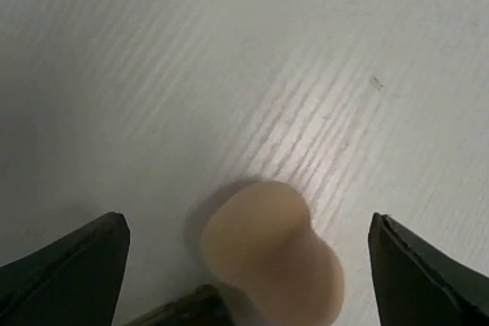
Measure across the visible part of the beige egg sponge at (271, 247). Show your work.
True size: about 5.7 cm
Endpoints: (226, 202), (338, 314)
Apparent size = sqrt((338 - 226)^2 + (314 - 202)^2) = 158 px
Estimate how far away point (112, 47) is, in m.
0.18
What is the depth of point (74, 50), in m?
0.18
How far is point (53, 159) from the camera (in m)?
0.18
